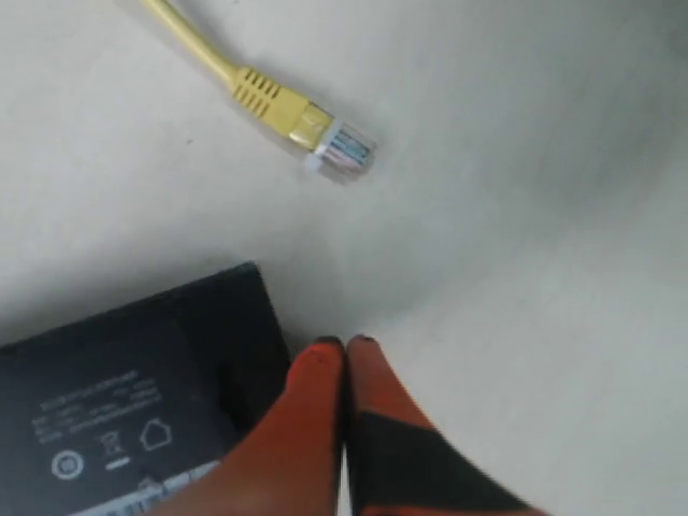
Prompt: For the surface at (168, 211) and the surface at (335, 393), whose distance to the camera is larger? Answer in JSON.
Response: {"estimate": "surface at (168, 211)"}

Prompt: Which of the surface at (122, 192) or the surface at (503, 86) is the shorter distance from the camera? Answer in JSON.
Response: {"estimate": "surface at (122, 192)"}

Prompt: Find the depth of the surface at (640, 238). I need it in cm. Answer in JSON.
Response: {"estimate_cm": 16.5}

Prompt: Find the distance between the surface at (361, 49) and the camera. I need it in cm. Answer in JSON.
Response: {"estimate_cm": 14.4}

Prompt: So how far away from us is the surface at (510, 459) in this picture in cm? Answer in JSON.
Response: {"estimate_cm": 15.6}

